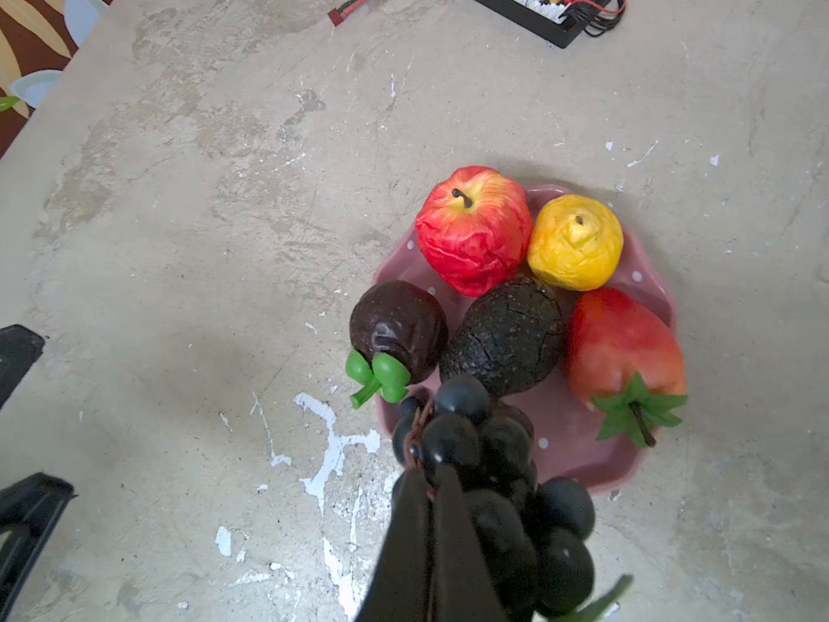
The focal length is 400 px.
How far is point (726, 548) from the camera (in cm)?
21.7
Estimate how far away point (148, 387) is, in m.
0.320
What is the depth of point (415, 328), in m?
0.227
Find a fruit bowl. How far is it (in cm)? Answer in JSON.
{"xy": [600, 463], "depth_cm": 22.9}
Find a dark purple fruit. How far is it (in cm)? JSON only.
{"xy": [462, 396], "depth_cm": 12.9}
